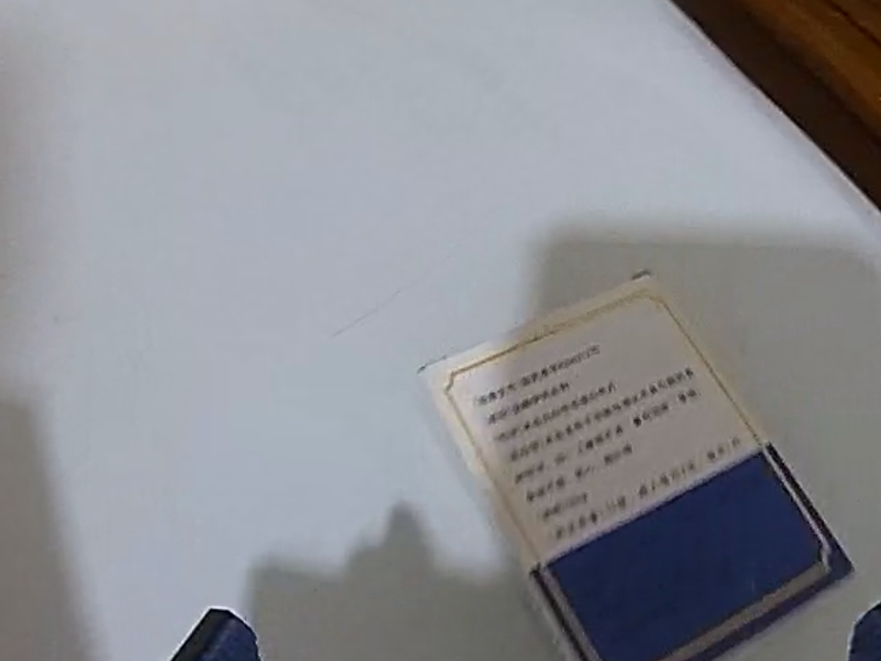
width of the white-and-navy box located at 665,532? approx. 2.2 inches
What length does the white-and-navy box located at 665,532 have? approx. 3.2 inches
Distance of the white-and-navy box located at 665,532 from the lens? approx. 6.5 inches
